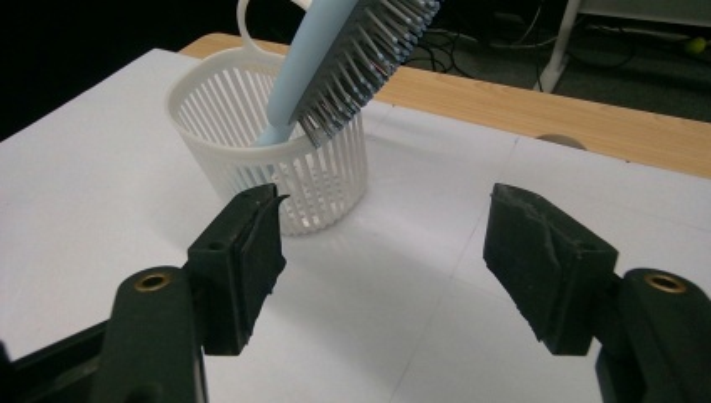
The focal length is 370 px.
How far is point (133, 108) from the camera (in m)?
0.430
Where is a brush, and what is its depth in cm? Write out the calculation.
Pixel: (356, 37)
Edges: (293, 38), (376, 92)
Span in the image = sqrt((376 - 293)**2 + (92 - 38)**2) = 99 px
Real span ~ 4.1 cm
Depth = focal length * real span / span in the image = 370 * 4.1 / 99 = 15.3 cm
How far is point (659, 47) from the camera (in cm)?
156.4
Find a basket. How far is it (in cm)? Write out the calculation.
Pixel: (218, 96)
Edges: (199, 64), (345, 212)
Span in the image = sqrt((345 - 199)**2 + (212 - 64)**2) = 208 px
Real span ~ 15.7 cm
Depth = focal length * real span / span in the image = 370 * 15.7 / 208 = 27.9 cm
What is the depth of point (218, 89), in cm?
28.8
